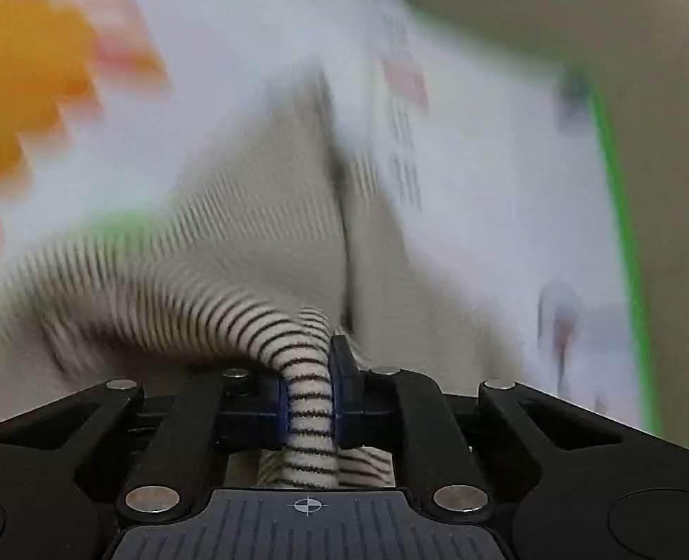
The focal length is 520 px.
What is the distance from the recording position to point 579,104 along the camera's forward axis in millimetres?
541

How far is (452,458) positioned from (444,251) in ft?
1.048

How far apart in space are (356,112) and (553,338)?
257 mm

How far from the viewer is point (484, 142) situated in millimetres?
542

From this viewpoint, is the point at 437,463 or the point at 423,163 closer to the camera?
the point at 437,463

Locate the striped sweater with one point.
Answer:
[233, 248]

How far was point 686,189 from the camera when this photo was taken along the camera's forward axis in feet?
1.393

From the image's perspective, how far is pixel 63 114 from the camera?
0.257 m

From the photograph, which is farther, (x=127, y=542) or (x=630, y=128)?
(x=630, y=128)

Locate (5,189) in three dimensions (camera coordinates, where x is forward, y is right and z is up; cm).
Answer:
(21.2, -16.3, 4.0)

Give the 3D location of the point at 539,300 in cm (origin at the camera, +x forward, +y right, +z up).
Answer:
(41.8, 16.4, -2.0)

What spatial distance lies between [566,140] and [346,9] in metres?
0.321

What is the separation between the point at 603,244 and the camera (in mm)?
466

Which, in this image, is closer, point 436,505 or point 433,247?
point 436,505

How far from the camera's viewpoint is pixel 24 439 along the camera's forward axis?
7.2 centimetres

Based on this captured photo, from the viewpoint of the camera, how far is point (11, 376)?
0.531ft

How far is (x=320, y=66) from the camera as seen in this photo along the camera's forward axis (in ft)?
1.528

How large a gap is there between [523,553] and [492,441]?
0.035 metres
